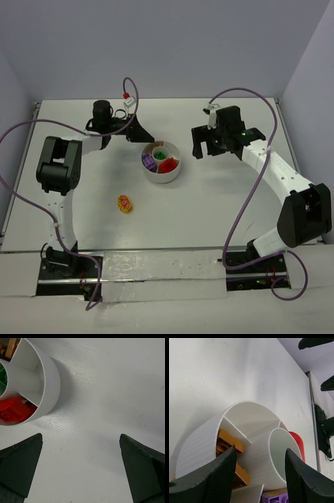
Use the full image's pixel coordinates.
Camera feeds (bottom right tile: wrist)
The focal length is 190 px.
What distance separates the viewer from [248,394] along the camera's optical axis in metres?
0.395

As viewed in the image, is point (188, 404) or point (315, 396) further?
point (315, 396)

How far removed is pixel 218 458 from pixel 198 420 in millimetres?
167

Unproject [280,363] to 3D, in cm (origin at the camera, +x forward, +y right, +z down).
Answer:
(59.1, 9.3, -18.0)

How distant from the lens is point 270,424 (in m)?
0.261

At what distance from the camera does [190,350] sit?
0.320m

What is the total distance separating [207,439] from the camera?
172 mm

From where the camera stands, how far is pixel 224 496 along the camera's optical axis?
0.111 meters

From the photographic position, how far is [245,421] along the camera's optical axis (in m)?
0.255

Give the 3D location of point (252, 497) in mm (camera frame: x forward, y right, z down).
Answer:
(175, 1, 74)

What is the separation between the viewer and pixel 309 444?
523 millimetres

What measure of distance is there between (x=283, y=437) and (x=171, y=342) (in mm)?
226

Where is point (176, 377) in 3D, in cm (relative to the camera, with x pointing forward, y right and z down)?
(27.8, -10.7, -6.2)

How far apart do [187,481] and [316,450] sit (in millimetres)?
521

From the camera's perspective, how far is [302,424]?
54.2cm

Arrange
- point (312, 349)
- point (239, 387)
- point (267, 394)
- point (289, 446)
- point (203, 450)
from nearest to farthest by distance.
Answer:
point (203, 450), point (289, 446), point (239, 387), point (267, 394), point (312, 349)

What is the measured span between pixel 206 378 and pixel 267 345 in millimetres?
314

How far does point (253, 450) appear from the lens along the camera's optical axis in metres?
0.185

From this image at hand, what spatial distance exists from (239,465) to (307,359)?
2.242ft

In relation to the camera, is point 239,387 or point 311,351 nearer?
point 239,387

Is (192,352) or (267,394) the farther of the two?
(267,394)

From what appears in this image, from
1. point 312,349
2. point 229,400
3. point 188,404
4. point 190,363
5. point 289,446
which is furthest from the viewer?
point 312,349
